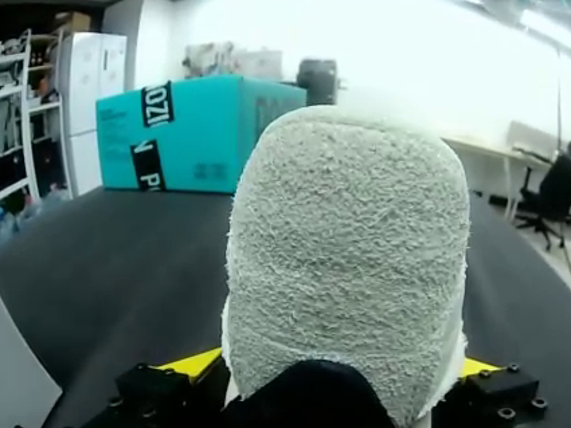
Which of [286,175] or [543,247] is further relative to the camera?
[543,247]

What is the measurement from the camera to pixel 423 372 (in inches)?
2.29

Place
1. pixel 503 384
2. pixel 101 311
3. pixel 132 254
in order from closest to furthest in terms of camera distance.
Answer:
pixel 503 384 → pixel 101 311 → pixel 132 254

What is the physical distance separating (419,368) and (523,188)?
2993mm

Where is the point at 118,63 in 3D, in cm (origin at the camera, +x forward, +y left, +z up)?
(252.7, 197.6, 176.6)

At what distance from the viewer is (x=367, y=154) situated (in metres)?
0.06

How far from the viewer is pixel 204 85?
0.33 m

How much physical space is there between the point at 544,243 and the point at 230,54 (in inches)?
156.47

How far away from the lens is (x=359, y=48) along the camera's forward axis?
8.615 ft

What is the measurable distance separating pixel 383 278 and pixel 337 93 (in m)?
2.90

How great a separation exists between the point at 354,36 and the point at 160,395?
3.30 meters

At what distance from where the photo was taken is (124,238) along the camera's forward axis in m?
0.26

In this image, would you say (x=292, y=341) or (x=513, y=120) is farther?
(x=513, y=120)

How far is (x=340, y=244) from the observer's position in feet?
0.20

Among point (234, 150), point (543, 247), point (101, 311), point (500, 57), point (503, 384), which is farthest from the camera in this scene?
point (500, 57)

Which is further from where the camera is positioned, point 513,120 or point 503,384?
point 513,120

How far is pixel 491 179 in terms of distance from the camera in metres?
2.77

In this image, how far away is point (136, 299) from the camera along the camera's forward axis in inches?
6.93

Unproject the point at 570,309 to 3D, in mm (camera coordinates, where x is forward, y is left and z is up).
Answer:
(143, -248, -77)

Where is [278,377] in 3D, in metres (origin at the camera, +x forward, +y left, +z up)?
(0.062, 0.003, -0.040)

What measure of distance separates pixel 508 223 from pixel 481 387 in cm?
39.1

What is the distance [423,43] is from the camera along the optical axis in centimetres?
241.9

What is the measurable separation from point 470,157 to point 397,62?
1393 mm
